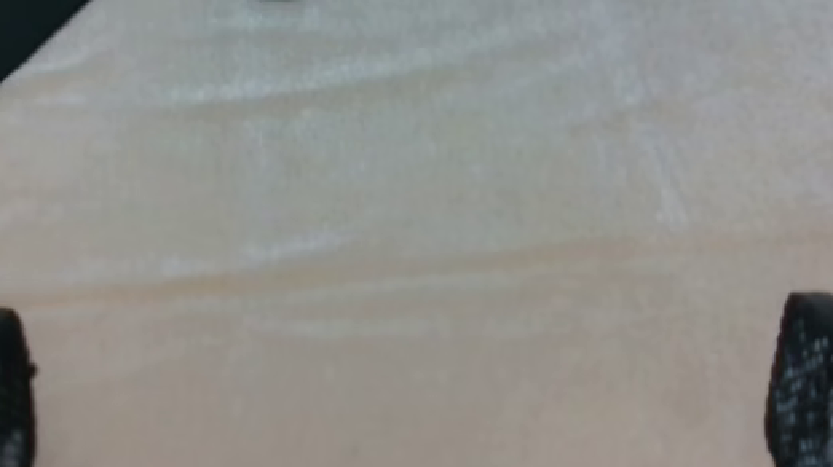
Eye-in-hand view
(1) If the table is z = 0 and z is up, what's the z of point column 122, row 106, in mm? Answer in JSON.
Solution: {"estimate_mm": 0}
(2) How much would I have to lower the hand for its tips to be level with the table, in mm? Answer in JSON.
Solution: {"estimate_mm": 248}
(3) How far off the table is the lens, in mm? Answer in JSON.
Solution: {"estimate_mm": 357}
